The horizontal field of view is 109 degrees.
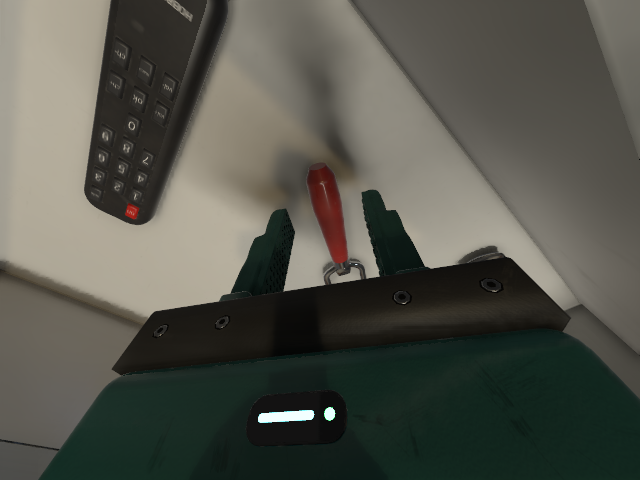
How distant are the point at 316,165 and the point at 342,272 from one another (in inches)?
4.24

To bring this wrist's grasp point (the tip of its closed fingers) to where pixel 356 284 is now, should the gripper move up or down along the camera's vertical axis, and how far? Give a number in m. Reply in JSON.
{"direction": "down", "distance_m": 0.030}

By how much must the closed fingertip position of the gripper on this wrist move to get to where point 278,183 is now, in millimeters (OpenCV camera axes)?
(-36, -26, 27)

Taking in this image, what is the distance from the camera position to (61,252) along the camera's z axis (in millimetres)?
224

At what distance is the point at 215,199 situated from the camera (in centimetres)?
18.7

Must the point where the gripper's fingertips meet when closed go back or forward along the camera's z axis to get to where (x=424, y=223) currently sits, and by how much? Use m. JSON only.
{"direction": "forward", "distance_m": 0.046}

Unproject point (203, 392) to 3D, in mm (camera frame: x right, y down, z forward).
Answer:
(-25, 33, 50)

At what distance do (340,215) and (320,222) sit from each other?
16mm

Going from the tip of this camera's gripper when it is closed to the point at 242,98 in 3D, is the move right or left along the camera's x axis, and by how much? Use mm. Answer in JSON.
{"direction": "left", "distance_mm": 53}

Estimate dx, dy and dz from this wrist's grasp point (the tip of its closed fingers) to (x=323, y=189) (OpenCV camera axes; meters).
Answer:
(-0.002, -0.017, 0.004)

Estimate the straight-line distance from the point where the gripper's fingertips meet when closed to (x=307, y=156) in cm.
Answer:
4.7

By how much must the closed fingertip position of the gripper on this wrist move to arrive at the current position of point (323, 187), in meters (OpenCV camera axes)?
(-0.002, -0.018, 0.003)

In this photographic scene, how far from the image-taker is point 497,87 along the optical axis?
71 millimetres

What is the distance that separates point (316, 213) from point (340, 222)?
20 mm

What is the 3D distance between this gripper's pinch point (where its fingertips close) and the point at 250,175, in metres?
0.069

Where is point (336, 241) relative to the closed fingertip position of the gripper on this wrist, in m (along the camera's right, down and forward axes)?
(0.009, 0.019, 0.035)

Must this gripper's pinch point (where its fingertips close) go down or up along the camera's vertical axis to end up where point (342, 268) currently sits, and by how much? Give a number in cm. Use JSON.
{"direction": "down", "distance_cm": 4.4}

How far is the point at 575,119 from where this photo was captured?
0.178 feet

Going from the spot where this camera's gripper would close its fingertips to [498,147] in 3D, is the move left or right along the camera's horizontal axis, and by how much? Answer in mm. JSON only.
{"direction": "right", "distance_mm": 79}

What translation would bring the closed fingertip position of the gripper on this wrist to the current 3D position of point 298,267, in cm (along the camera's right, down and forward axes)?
(-2.6, 4.6, 7.8)
